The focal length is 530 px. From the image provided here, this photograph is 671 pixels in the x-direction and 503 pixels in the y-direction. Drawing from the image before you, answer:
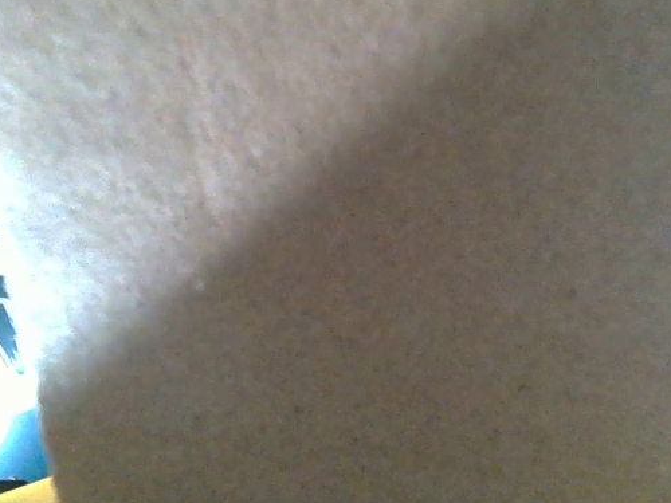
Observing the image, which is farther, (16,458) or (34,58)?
(16,458)

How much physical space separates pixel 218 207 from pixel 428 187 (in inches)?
0.79

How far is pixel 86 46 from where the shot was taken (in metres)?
0.05

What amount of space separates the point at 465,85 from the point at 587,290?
24mm

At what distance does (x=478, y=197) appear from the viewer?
5.0 centimetres

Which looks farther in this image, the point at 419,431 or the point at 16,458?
the point at 16,458

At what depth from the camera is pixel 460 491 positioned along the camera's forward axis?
0.06 m

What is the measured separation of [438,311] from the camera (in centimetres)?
5.3

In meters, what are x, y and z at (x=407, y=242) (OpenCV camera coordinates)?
(0.007, -0.001, 0.051)

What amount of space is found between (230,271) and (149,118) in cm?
1.6

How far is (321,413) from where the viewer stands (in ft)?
0.18

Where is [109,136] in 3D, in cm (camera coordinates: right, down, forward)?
(-2.1, -1.1, 4.9)

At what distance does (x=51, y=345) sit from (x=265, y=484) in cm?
2.6

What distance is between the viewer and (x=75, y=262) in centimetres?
5.2

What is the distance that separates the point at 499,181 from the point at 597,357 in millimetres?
21

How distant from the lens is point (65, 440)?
0.183 feet

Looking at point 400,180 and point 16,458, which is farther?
point 16,458

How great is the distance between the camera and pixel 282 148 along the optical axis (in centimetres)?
4.9

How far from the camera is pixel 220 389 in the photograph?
0.05m

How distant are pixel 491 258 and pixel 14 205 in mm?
46

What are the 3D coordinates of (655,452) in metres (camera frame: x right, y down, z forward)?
(0.035, 0.022, 0.056)
